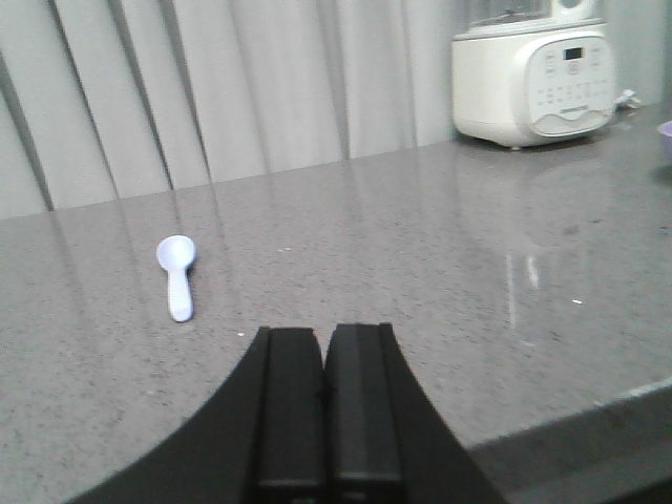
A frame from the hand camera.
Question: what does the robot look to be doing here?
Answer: possibly reaching for the spoon

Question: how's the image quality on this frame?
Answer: fairly clear, slightly soft, evenly lit

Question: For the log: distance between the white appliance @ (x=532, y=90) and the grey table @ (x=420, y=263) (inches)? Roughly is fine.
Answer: 16

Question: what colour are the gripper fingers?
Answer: The gripper fingers are black.

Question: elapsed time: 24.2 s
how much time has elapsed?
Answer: 24.2 s have elapsed.

